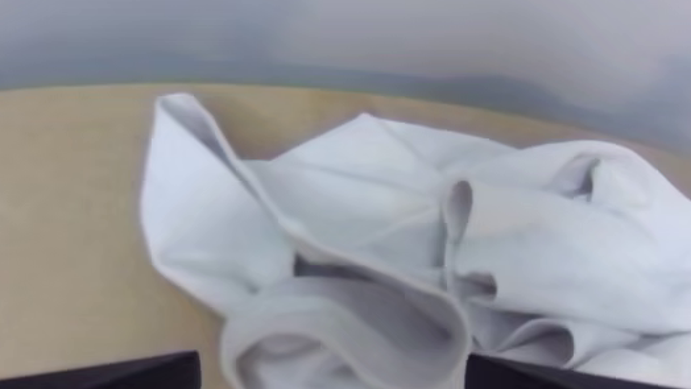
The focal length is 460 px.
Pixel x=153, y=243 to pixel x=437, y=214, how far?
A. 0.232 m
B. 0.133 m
B

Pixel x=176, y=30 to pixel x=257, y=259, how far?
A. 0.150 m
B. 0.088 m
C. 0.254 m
A

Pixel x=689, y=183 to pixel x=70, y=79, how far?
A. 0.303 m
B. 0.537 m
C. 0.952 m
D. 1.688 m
B

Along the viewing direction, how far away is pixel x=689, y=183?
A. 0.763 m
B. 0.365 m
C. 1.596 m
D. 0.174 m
B

